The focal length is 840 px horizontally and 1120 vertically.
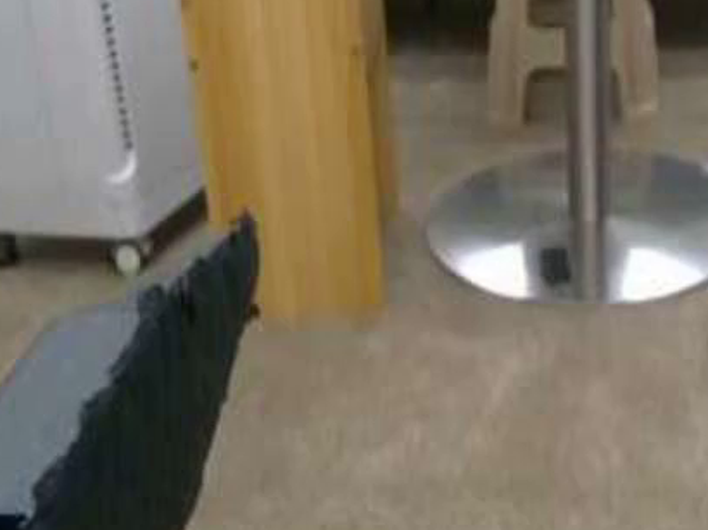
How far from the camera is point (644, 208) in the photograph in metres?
1.347

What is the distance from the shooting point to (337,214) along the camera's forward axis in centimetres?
119.0

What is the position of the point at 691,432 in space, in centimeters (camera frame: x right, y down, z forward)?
(37.6, 14.0, 87.9)

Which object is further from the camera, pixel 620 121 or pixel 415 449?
pixel 620 121

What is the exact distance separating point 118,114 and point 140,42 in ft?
0.330

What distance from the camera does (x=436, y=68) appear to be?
2.318m

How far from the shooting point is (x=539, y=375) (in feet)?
3.365

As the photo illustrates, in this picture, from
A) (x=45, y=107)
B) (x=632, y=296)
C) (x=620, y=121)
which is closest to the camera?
(x=632, y=296)

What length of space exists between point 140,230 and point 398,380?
21.74 inches

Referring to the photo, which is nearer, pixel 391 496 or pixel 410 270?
pixel 391 496

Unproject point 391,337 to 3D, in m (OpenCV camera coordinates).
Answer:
(0.057, 0.073, 1.158)

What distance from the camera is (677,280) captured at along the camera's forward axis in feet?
3.694

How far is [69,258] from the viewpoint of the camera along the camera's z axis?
1548 mm

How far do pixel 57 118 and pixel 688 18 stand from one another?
6.038ft

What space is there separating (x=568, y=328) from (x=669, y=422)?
0.217m

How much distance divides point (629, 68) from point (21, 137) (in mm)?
1180

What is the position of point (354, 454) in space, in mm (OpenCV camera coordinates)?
(6, 159, 958)

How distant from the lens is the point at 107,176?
1.407 metres

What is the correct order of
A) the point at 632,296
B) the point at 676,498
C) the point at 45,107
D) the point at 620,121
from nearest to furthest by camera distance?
the point at 676,498, the point at 632,296, the point at 45,107, the point at 620,121

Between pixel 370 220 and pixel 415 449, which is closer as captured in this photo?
pixel 415 449

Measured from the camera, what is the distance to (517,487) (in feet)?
2.829

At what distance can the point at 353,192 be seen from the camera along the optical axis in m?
1.178

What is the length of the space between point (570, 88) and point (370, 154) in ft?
1.164
